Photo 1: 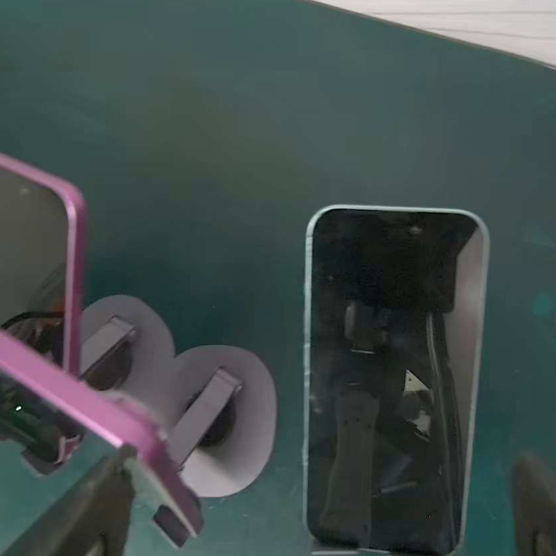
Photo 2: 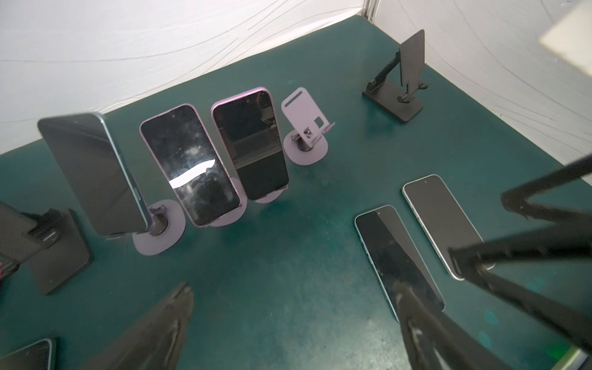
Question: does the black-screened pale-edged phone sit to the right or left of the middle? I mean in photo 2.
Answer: Left.

